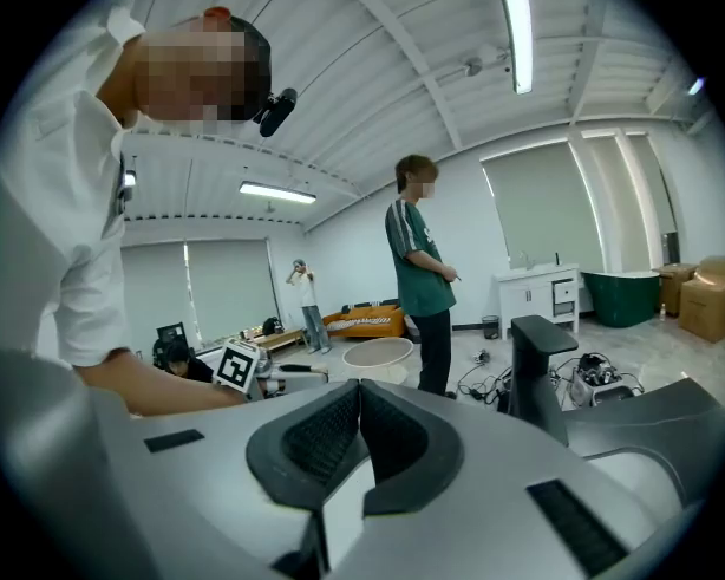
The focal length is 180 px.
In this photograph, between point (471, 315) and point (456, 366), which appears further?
point (471, 315)

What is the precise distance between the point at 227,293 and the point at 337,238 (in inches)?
102.61

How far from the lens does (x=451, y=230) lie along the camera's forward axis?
2498 millimetres

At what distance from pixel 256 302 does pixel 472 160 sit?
4.798 m

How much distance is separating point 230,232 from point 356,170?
271.4 cm

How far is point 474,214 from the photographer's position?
2263 millimetres

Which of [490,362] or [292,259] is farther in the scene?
[292,259]

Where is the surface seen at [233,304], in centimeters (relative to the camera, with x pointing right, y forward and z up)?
(-262.7, 313.4, -27.8)

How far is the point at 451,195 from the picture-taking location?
2400 mm

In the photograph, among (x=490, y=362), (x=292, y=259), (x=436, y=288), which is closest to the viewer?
(x=436, y=288)

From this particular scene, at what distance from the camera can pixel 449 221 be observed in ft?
8.193

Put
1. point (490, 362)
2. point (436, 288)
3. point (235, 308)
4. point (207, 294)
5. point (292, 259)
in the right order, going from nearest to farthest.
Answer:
point (436, 288) → point (490, 362) → point (207, 294) → point (235, 308) → point (292, 259)

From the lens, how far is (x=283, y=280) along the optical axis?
3984 mm

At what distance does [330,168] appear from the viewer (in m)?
2.409

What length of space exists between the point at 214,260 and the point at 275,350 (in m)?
2.224

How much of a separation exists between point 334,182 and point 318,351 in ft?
9.651

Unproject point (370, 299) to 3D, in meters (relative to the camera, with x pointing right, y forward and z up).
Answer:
(0.158, 3.611, -0.194)

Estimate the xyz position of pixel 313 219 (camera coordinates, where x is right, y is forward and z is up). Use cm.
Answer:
(-118.4, 407.7, 172.7)

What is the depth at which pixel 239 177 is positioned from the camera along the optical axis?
6.560 feet

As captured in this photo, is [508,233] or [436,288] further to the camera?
[508,233]

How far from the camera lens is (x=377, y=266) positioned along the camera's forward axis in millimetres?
3400

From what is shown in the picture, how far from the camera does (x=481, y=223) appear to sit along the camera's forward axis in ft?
7.308

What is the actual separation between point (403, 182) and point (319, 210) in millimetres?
3299
